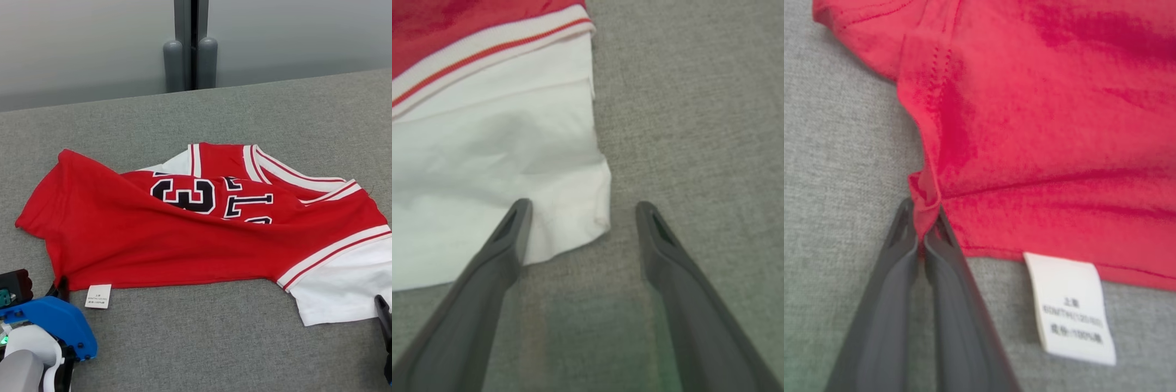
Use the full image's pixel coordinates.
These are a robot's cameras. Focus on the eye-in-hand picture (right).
How far is the spot at x=990, y=267 away from the white care label at x=1069, y=307, in centimeters? 2.7
Estimate the camera's range to the white care label at x=1069, y=307. (Unit: centimeters) 9.0
How far is the spot at x=1120, y=372 from the spot at x=849, y=131, in centimeters? 12.9
